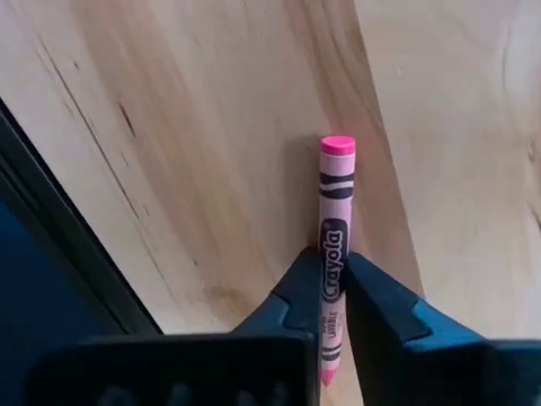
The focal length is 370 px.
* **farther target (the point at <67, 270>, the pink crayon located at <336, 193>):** The point at <67, 270>.
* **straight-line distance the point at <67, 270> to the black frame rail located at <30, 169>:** 0.034 m.
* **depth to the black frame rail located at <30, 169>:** 0.102 m.
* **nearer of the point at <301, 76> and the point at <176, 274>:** The point at <301, 76>.
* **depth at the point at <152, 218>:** 0.104 m.
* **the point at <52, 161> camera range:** 0.100 m.
